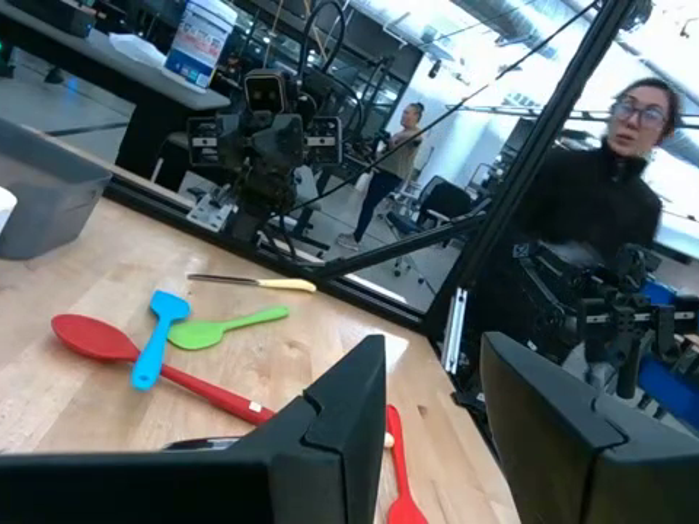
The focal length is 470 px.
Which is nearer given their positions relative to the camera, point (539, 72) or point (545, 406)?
point (545, 406)

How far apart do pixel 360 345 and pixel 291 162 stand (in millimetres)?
477

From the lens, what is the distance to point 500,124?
4.282 metres

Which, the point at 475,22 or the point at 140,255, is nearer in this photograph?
the point at 140,255

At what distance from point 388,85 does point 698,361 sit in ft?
11.563

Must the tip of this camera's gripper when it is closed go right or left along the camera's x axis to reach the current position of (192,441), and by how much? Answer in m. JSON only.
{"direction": "left", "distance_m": 0.130}

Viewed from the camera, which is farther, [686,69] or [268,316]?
[686,69]

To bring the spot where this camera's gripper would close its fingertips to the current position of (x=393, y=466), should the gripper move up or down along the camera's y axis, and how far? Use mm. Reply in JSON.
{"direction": "down", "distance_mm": 165}

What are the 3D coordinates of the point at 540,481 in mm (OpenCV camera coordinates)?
(31, 35, 72)

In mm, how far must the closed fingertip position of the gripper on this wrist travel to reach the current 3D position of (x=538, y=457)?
39

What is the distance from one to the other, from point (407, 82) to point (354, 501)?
15.529 ft

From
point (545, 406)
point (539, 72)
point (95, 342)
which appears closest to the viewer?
point (545, 406)

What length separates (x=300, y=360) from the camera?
530mm

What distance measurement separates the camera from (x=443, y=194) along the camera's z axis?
432.8 cm

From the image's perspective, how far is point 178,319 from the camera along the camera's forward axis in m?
0.478

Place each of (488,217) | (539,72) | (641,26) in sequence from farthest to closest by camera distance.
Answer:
(539,72), (641,26), (488,217)

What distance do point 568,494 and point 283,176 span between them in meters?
0.673

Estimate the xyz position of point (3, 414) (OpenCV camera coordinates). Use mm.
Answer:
(-207, 92, 297)

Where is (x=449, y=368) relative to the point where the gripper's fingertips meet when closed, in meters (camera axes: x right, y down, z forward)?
(0.134, 0.144, 0.602)

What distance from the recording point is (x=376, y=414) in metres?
0.083

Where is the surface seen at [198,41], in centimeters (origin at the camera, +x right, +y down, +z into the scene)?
(-34.7, -51.1, 112.2)

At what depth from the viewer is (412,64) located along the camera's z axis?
4403 millimetres

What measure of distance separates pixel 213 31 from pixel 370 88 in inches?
141.27

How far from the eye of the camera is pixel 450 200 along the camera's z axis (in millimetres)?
4306

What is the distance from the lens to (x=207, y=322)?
50.5 cm

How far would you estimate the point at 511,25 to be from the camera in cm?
411.1

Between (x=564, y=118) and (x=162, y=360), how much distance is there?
0.658m
